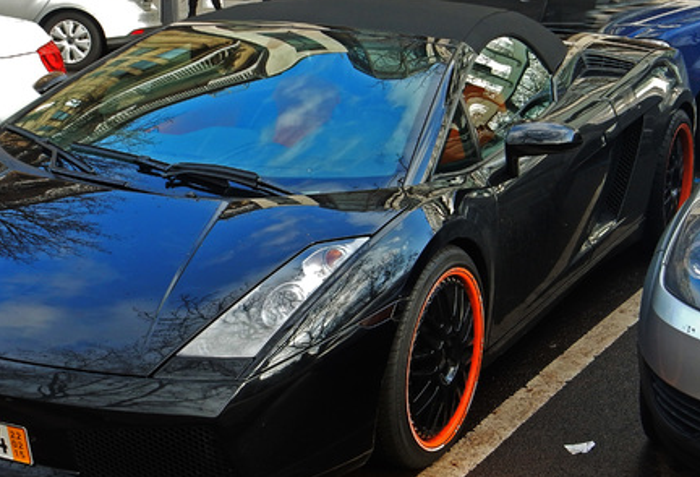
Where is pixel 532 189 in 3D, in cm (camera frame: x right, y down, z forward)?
(62, -17, 406)

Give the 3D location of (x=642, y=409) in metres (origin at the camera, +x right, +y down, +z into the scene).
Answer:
(0.87, 0.51, 3.51)

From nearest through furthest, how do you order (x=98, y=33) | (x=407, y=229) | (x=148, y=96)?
(x=407, y=229), (x=148, y=96), (x=98, y=33)

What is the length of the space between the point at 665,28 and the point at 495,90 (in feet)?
11.6

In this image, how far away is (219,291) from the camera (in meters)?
3.07

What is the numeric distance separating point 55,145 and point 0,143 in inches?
11.1

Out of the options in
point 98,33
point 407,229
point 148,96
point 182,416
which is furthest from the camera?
point 98,33

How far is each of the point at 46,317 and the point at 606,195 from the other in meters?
2.51

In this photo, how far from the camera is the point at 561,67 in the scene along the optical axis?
4.85 m

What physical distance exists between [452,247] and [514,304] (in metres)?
0.57

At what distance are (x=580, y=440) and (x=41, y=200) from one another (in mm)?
1835

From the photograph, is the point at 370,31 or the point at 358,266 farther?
the point at 370,31

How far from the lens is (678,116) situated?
5487 mm

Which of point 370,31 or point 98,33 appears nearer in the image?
point 370,31

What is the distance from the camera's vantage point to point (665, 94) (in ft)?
17.6

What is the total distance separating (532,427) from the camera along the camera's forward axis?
151 inches

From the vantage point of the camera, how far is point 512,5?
1105cm

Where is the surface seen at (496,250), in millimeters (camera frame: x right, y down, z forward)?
(472, 39, 3816)

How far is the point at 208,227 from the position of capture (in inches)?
130

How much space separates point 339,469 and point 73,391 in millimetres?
736

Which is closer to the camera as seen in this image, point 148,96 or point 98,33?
point 148,96

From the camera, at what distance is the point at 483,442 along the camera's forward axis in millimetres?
3737

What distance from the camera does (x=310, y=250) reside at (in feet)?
10.5
